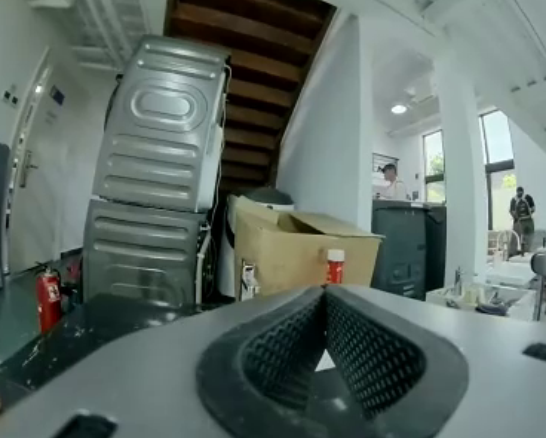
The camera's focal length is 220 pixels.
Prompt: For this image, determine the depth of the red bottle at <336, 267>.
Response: 0.765 metres or so.

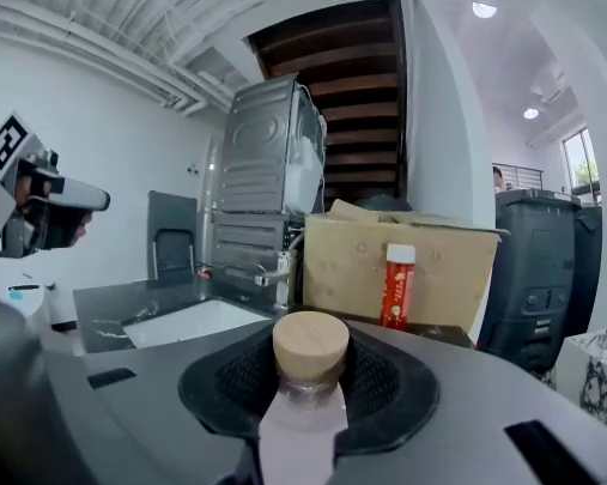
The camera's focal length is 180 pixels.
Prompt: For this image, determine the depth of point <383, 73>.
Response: 1.137 metres or so.

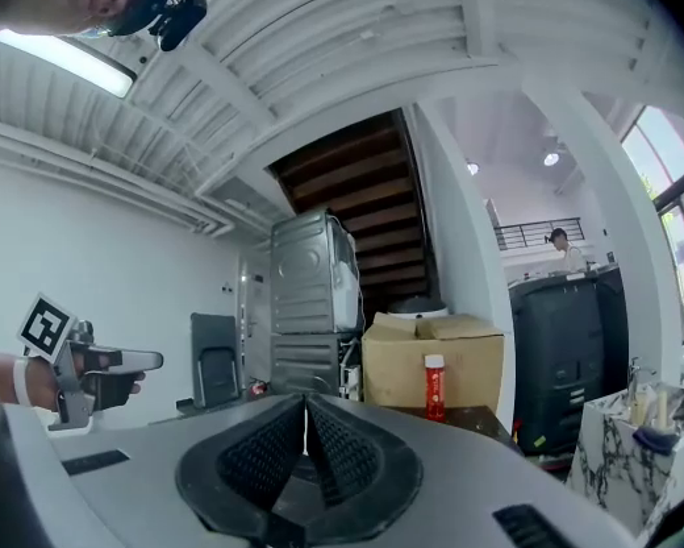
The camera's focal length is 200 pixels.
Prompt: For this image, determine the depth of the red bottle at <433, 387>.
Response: 0.554 metres or so.

